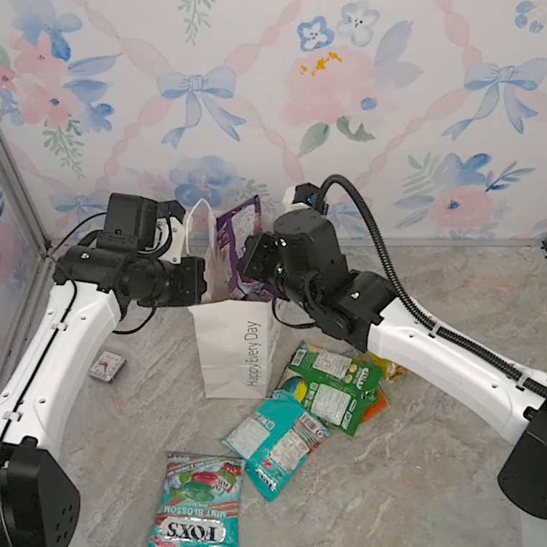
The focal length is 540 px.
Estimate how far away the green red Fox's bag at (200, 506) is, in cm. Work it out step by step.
Edge pixels: (158, 504), (243, 509)
Physical span ≈ 13.4 cm
Span in pixels = √((243 − 158)² + (509 − 504)²) = 85 px
Distance = focal length × physical span / span in pixels = 540 × 13.4 / 85 = 85.1 cm
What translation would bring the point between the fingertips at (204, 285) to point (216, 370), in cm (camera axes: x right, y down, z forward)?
1.2, 14.2, 7.2
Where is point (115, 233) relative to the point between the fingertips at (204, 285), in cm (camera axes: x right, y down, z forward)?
-8.1, -5.6, -20.3
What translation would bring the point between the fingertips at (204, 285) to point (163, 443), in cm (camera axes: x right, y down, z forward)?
-8.2, 27.1, 9.7
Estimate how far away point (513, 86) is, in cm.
98.0
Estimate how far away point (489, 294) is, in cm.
114.1
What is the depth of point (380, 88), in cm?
98.7
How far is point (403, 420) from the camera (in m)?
0.961
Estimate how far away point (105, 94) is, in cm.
99.4
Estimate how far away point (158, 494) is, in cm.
86.6
